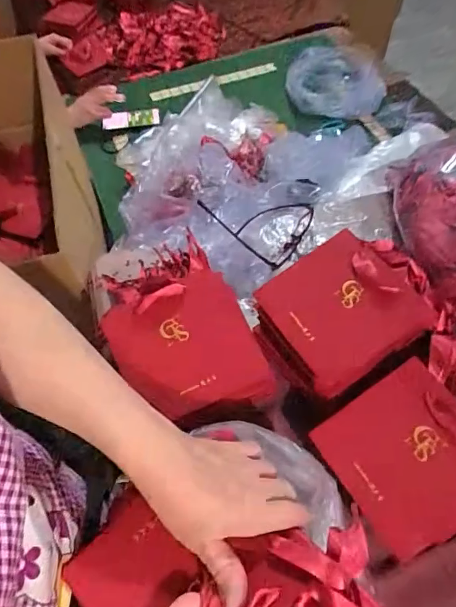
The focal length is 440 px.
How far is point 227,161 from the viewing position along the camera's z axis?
2.744 feet

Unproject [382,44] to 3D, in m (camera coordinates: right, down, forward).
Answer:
(0.658, -1.102, 1.890)

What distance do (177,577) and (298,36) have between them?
151.1 cm

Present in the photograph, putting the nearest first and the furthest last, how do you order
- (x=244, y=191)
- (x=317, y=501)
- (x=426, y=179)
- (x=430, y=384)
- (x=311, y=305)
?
(x=317, y=501)
(x=430, y=384)
(x=311, y=305)
(x=426, y=179)
(x=244, y=191)

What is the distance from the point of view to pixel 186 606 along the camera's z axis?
303 millimetres

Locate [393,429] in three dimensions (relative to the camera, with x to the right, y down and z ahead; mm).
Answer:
(165, 126, 443)

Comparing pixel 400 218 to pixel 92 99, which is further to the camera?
pixel 92 99

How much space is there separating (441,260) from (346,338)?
18.0 cm

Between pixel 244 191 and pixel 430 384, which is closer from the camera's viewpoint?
pixel 430 384

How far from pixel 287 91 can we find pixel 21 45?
2.303ft

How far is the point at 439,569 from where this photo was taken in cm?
44.7

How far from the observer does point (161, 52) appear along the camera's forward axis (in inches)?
56.55

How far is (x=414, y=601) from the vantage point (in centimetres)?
42.6

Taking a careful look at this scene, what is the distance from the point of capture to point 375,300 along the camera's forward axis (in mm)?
479

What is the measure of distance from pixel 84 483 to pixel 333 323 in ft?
0.978

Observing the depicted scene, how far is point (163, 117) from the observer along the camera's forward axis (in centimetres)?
121.3

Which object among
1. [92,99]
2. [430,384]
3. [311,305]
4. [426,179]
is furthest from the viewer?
[92,99]

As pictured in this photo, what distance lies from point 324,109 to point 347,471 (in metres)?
1.079

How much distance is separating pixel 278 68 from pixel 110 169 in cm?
57.2

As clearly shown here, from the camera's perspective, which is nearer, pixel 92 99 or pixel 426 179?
pixel 426 179

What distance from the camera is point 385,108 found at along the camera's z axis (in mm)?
1159

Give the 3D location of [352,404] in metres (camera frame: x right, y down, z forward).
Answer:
(0.129, 0.106, 0.462)

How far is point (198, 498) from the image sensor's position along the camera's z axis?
32.0cm
